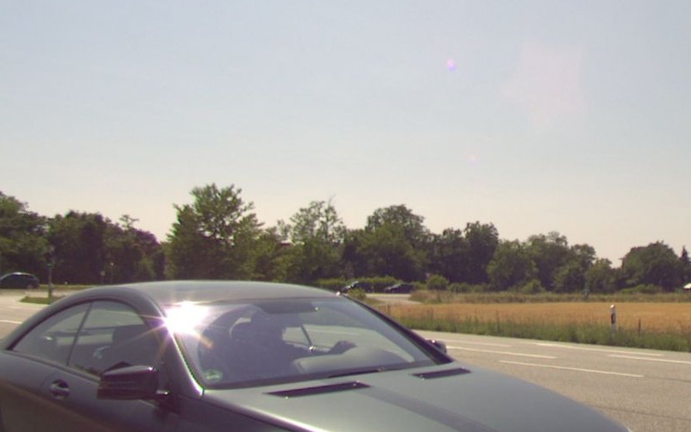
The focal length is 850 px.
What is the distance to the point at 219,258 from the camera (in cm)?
5223

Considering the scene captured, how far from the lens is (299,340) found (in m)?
5.79

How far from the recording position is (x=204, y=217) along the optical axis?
54301mm

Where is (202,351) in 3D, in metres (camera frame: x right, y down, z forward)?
(-0.99, 0.95, 6.33)

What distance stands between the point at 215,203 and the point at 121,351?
48.5 meters

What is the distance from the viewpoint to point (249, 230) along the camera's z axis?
5437 cm

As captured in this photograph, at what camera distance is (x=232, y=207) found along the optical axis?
178 feet

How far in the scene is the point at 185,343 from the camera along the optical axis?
627 centimetres

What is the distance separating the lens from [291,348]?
5817mm

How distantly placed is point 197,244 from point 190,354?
155ft

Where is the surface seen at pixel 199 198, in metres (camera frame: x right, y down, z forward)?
(-8.81, -1.01, 55.51)

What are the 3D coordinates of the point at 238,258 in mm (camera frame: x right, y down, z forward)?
(-6565, 2675, 56069)

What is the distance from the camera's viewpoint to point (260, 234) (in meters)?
56.1

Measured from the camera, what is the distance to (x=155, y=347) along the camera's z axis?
6.28 metres
